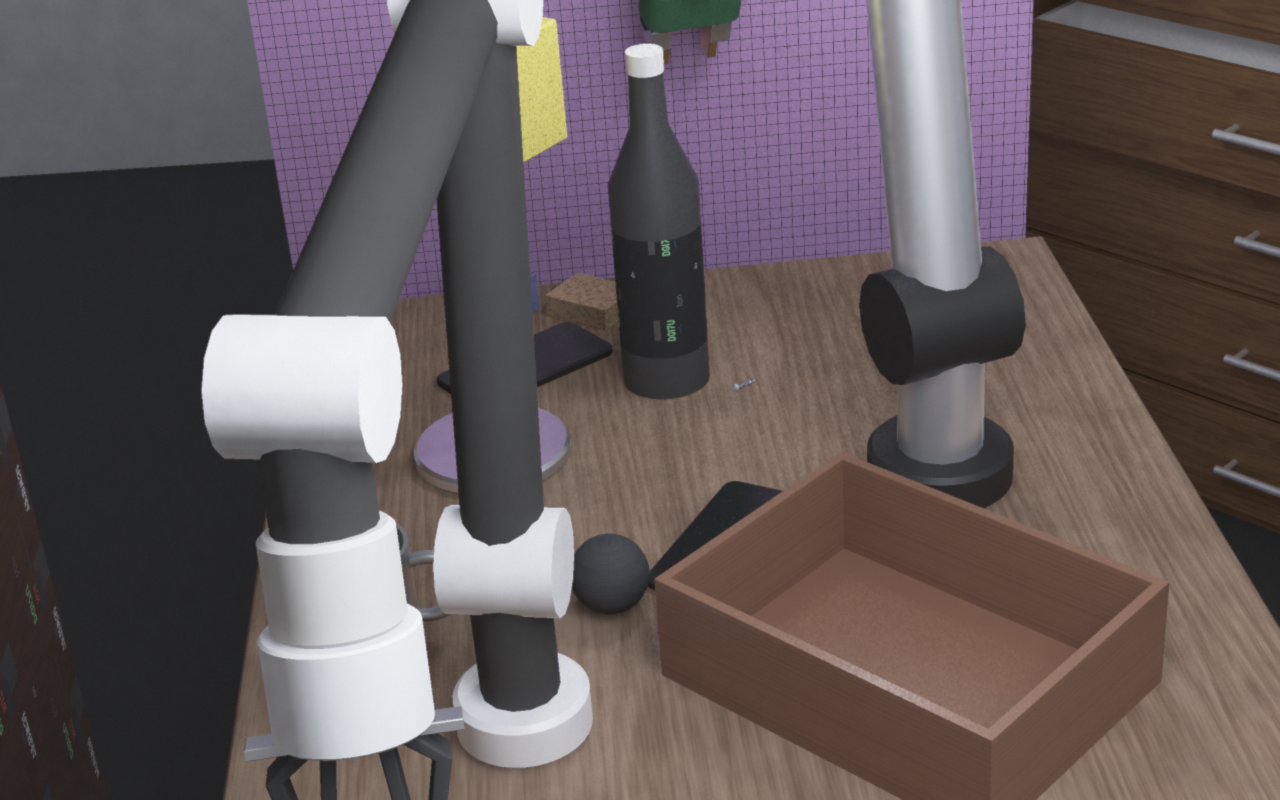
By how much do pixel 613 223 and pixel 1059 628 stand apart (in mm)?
518

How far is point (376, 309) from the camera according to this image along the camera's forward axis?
97.2 cm

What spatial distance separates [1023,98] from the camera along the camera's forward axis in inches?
77.91

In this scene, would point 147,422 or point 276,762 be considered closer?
point 276,762

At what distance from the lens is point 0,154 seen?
391.9cm

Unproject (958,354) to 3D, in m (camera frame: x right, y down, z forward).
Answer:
(0.235, -0.034, 1.473)

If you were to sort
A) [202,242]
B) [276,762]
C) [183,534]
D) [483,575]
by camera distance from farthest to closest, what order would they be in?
1. [202,242]
2. [183,534]
3. [483,575]
4. [276,762]

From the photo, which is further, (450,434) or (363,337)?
(450,434)

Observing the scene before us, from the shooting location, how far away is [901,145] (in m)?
1.433

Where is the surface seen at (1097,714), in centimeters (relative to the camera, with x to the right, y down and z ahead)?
(29.4, 20.2, 128.0)

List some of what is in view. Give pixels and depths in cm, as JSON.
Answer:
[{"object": "bin", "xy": [917, 628], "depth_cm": 140.6}, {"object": "ball", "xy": [609, 573], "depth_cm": 141.4}]

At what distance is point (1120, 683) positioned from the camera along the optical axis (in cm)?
129.3

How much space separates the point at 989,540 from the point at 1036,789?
20.4 centimetres

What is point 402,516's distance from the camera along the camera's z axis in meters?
1.582

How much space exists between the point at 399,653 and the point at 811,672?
1.262 ft

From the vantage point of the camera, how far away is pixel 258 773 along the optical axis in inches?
52.05

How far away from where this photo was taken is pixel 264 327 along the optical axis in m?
0.938

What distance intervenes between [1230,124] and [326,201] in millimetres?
1556
